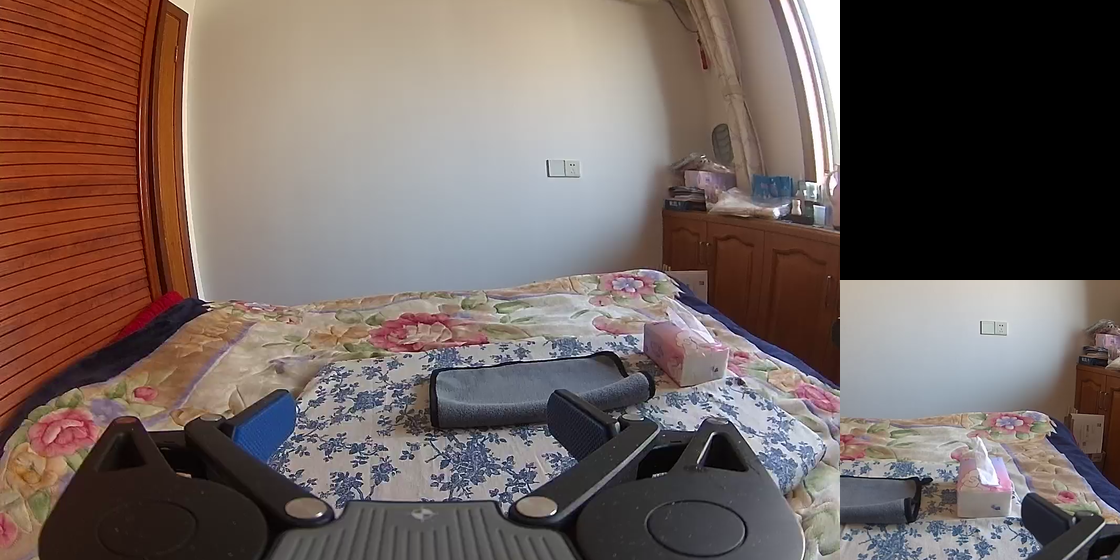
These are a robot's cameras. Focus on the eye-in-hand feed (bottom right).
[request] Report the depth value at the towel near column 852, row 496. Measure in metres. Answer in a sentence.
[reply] Relative to the camera, the towel near column 852, row 496 sits at a depth of 0.476 m.
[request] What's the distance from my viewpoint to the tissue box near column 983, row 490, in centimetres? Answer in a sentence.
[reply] The distance from the camera to the tissue box near column 983, row 490 is 45.0 cm.
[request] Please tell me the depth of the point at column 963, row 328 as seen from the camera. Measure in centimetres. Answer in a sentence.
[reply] From the viewpoint of this photo, the point at column 963, row 328 is 170.4 cm away.
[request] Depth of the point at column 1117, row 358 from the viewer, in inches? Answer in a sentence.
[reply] The distance from the camera to the point at column 1117, row 358 is 55.8 in.
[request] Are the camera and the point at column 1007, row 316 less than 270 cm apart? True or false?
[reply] true
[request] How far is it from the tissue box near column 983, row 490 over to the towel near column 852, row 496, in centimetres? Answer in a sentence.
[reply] Measured point to point, the tissue box near column 983, row 490 and the towel near column 852, row 496 are 23.4 cm apart.
